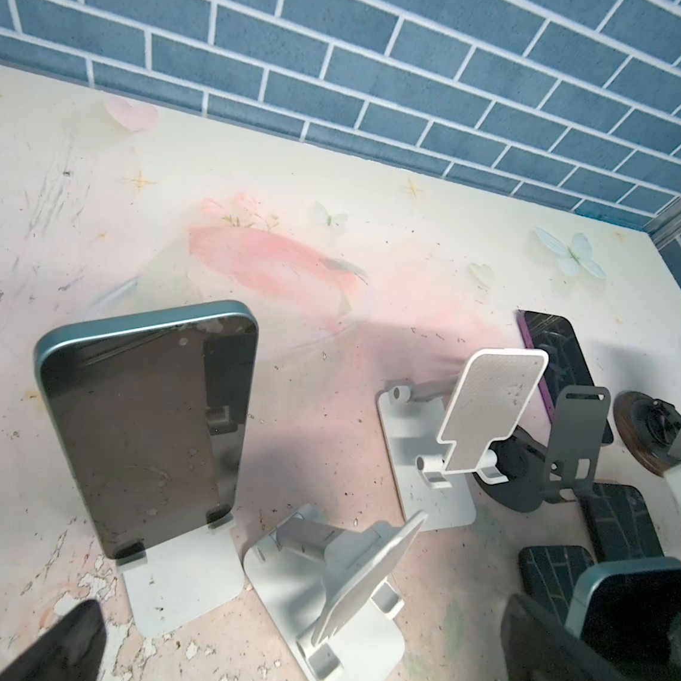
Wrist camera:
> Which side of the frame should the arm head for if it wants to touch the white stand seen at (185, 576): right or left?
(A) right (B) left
B
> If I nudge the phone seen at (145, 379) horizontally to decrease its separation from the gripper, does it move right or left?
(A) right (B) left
A
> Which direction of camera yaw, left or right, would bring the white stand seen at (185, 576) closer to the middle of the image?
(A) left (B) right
A
